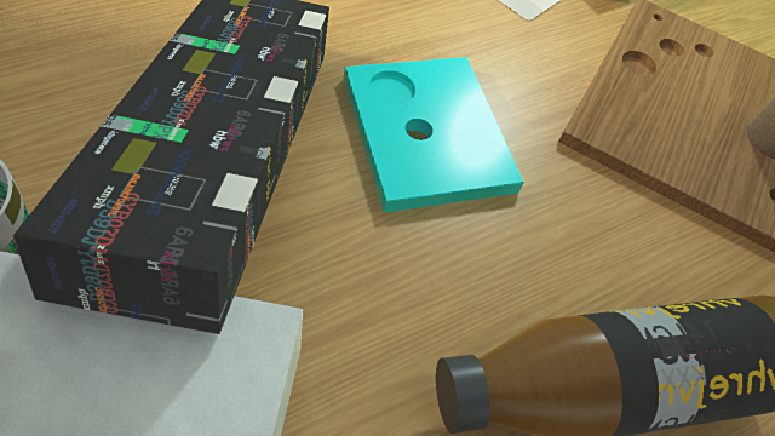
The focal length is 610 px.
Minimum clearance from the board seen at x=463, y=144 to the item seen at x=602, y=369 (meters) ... 0.086
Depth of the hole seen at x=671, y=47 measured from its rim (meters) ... 0.005
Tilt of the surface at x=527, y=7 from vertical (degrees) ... 90
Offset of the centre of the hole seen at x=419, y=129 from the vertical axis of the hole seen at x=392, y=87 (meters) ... 0.034
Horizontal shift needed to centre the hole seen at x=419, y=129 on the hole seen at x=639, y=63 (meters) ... 0.170
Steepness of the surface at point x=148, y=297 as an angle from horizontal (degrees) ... 76
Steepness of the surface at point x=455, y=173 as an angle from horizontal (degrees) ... 0
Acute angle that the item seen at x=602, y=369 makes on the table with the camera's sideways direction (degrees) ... 10
